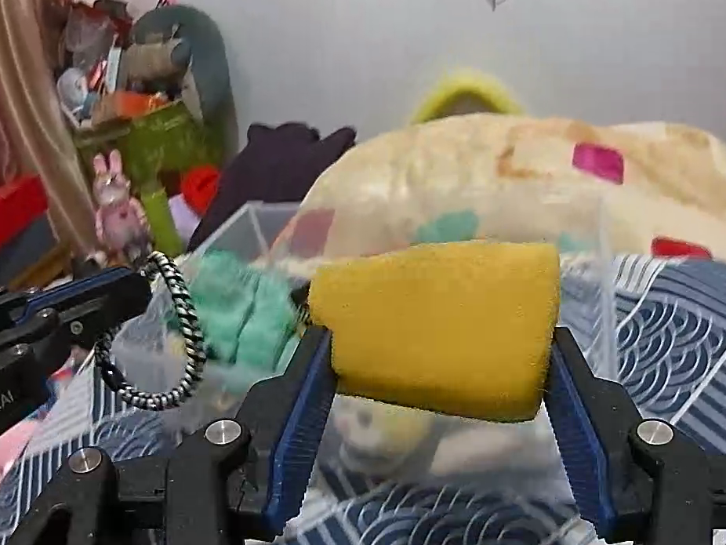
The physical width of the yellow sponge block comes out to 5.6 cm.
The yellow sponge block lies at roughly 11.0 cm from the camera.
